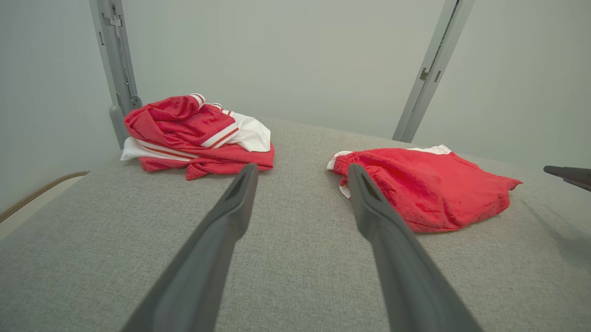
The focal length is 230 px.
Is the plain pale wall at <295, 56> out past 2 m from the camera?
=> No
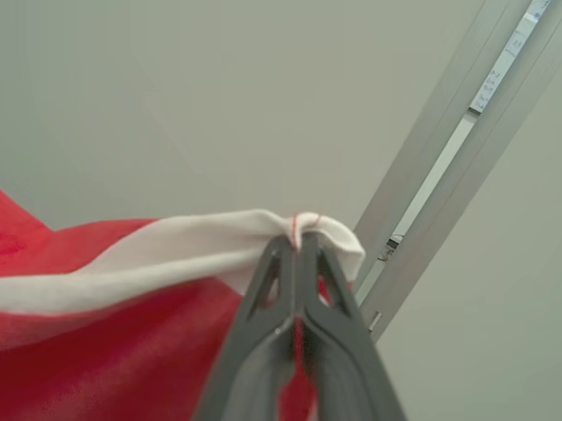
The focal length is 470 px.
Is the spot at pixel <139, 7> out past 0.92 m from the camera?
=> No
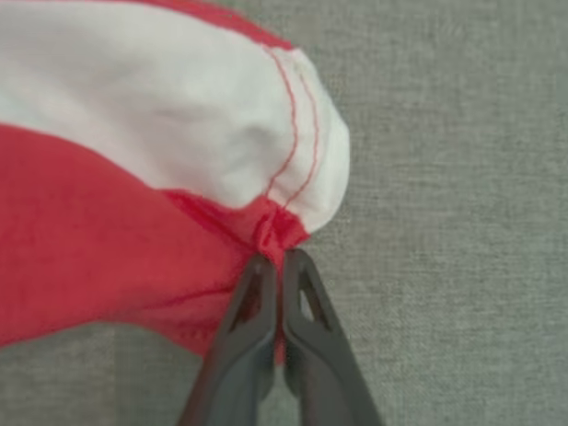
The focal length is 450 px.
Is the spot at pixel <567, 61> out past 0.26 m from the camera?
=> No
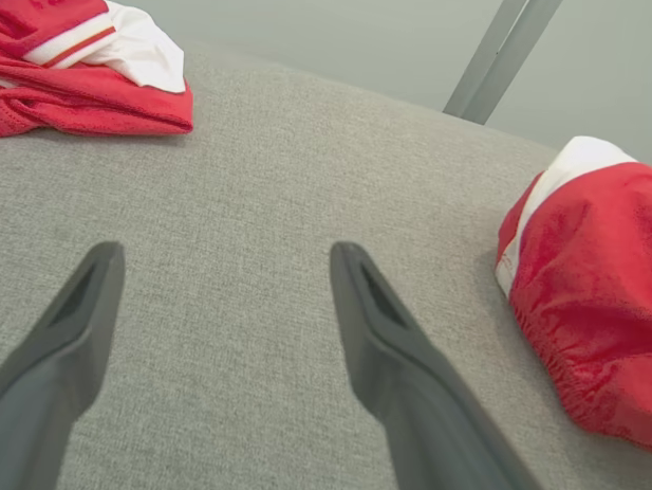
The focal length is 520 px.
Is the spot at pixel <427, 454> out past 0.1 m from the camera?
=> No
